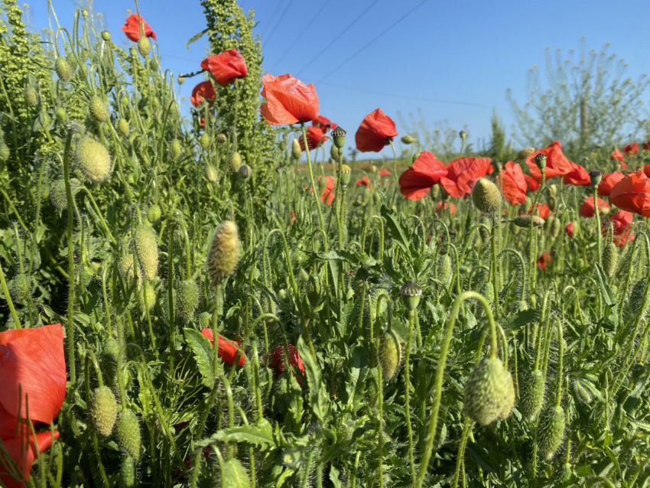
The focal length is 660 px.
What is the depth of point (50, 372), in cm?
25.4
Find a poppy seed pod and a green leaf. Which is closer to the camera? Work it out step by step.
Poppy seed pod: at (486, 391), depth ≈ 21.4 cm
Green leaf: at (201, 354), depth ≈ 28.7 cm
Compare the depths: 21.4 < 28.7
Closer: poppy seed pod
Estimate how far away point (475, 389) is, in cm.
21.6
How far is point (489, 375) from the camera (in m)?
0.214
